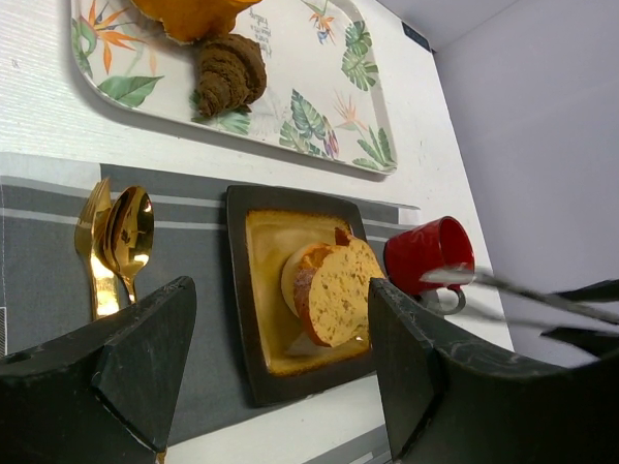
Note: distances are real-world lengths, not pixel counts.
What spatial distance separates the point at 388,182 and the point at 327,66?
188 mm

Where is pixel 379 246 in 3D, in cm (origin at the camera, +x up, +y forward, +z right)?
(-2.0, 54.4, 9.3)

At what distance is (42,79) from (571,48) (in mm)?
873

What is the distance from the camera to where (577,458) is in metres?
0.045

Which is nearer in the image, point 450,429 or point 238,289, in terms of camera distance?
point 450,429

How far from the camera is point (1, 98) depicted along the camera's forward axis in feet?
0.915

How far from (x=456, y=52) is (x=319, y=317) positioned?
826 mm

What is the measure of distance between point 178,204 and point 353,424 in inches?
11.44

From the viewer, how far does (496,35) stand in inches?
34.43

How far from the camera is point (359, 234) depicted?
488 mm

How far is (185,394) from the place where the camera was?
0.305 metres

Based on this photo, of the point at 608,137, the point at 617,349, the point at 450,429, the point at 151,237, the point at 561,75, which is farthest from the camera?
the point at 561,75

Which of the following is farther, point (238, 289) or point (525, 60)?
point (525, 60)

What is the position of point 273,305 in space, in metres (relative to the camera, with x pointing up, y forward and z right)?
(-0.070, 0.383, -0.035)

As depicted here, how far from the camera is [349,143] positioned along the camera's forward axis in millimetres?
562

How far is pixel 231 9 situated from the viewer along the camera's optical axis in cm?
36.8

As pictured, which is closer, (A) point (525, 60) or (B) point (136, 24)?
(B) point (136, 24)

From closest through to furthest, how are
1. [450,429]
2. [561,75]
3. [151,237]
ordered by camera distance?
[450,429], [151,237], [561,75]

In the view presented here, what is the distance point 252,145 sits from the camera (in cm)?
43.8

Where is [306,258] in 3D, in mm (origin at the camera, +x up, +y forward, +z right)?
(-25, 372, -3)

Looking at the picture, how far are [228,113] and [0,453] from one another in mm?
399

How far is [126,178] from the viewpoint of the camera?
323mm

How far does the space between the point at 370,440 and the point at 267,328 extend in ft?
0.618
